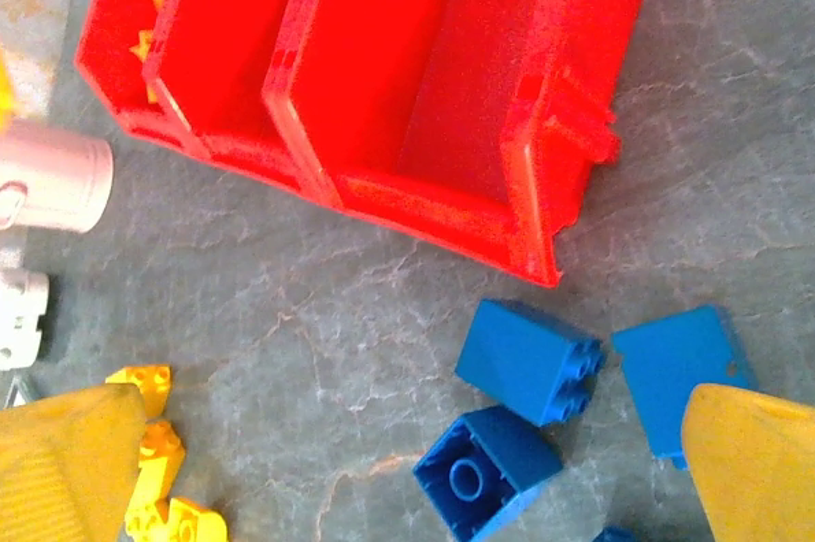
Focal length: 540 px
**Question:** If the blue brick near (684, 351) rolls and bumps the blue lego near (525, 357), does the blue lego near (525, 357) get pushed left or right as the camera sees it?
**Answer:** left

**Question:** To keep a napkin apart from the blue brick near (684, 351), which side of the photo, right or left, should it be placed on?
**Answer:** left

